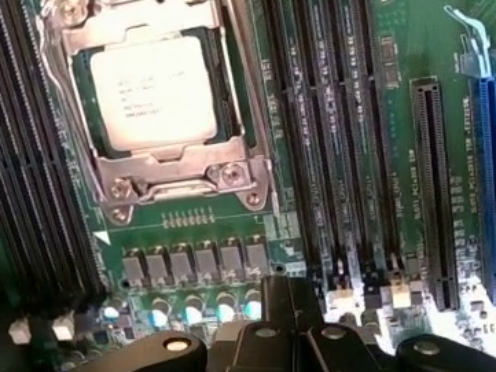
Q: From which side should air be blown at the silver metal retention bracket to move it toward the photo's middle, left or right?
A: Left.
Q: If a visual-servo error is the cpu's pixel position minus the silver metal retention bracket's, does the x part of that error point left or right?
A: Right.
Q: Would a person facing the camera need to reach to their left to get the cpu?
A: No.
